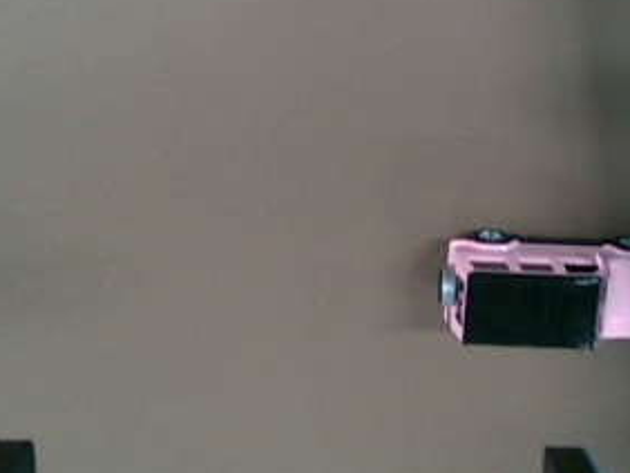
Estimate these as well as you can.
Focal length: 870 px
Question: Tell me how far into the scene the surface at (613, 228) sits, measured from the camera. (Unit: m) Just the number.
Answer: 0.488

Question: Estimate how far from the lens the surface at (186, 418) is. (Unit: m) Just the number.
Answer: 0.544

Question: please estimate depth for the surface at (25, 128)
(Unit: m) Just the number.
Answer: 0.487

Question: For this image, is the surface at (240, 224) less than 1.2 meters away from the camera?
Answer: yes

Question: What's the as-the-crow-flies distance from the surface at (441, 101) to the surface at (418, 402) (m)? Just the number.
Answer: 0.185

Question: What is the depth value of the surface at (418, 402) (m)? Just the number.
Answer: 0.532

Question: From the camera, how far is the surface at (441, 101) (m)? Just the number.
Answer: 0.468

